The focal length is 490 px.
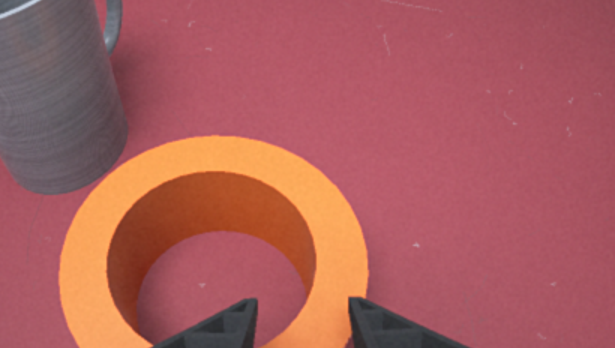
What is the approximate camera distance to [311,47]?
0.317m

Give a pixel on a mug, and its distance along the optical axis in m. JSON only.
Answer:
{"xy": [36, 56], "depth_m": 0.171}

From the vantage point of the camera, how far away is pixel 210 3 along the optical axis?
34.2 centimetres

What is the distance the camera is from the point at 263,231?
0.223 metres

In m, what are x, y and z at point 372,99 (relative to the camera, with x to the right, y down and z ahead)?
(0.039, -0.045, 0.291)

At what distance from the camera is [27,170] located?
0.217 metres

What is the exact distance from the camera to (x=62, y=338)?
191mm

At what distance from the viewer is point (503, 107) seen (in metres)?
0.296

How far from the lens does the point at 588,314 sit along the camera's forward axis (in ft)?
0.696

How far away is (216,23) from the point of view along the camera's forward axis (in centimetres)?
32.8
